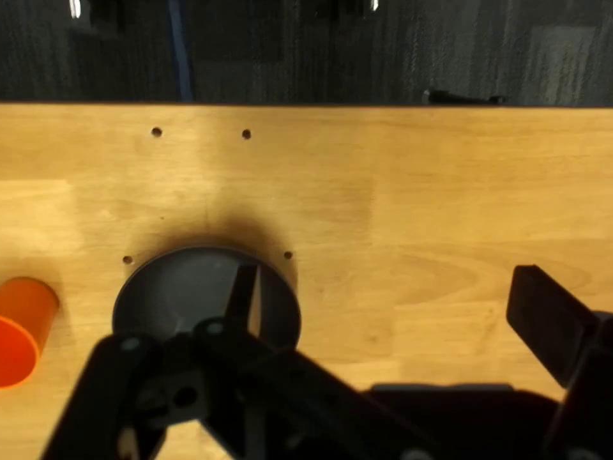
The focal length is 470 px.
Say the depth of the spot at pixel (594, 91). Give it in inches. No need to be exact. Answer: 51
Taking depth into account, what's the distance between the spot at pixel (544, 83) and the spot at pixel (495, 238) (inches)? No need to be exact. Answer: 37
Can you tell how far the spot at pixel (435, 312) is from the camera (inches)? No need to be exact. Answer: 21
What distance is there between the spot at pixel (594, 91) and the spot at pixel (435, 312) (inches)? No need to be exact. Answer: 43
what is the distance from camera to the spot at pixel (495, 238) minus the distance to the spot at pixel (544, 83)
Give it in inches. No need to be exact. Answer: -29
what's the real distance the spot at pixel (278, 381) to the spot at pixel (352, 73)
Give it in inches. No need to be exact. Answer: 46
